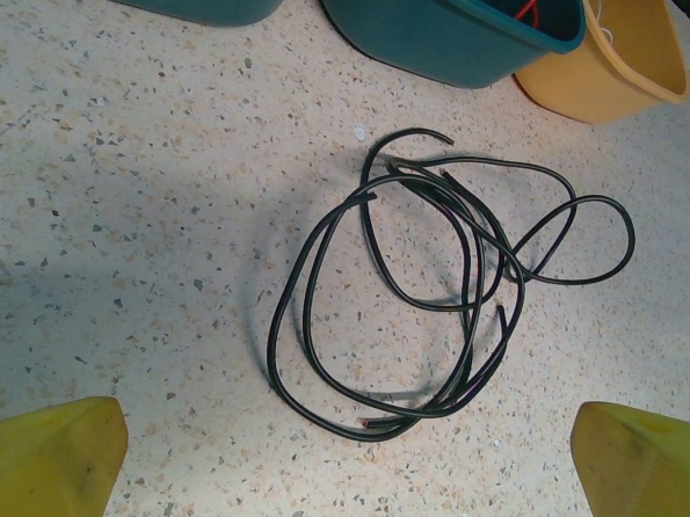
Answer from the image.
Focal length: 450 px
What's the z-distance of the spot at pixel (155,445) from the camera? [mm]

144 mm.

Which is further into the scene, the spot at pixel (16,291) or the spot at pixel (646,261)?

the spot at pixel (646,261)

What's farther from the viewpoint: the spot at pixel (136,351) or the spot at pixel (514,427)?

Looks like the spot at pixel (514,427).

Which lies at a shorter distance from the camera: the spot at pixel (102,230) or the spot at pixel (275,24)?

That would be the spot at pixel (102,230).

